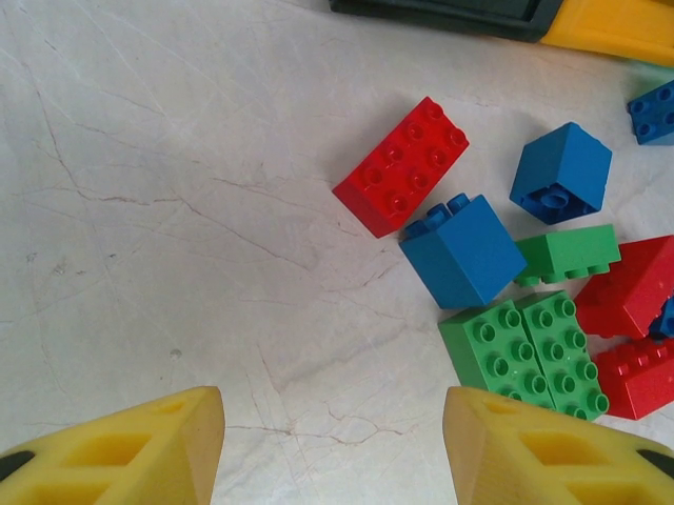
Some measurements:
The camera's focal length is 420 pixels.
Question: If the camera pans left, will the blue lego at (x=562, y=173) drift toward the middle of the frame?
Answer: no

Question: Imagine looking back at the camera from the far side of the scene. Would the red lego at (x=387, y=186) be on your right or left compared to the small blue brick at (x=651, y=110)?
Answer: right

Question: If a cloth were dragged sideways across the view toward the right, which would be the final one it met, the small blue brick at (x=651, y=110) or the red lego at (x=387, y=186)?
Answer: the small blue brick

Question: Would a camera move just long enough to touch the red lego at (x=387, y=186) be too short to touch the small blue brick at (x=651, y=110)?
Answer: yes

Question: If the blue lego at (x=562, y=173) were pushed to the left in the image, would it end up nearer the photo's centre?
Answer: yes

